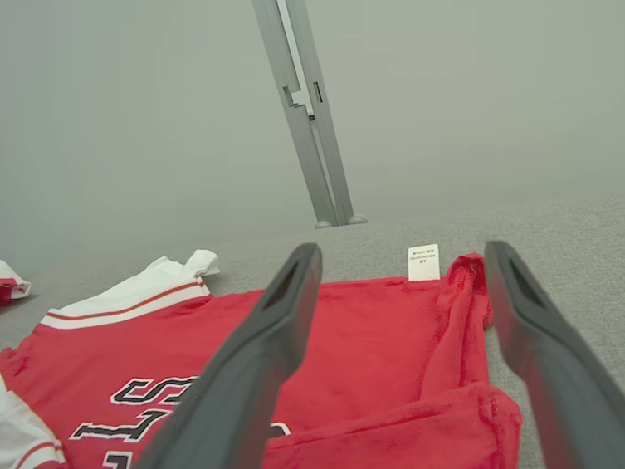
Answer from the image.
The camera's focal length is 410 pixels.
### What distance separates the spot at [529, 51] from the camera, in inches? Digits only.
23.5

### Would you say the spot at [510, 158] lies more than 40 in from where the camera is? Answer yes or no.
no

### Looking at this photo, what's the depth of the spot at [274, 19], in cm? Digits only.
67.8

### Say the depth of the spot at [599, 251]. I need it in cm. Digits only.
31.5

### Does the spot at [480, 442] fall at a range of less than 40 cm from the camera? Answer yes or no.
yes

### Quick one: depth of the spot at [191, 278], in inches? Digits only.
15.6

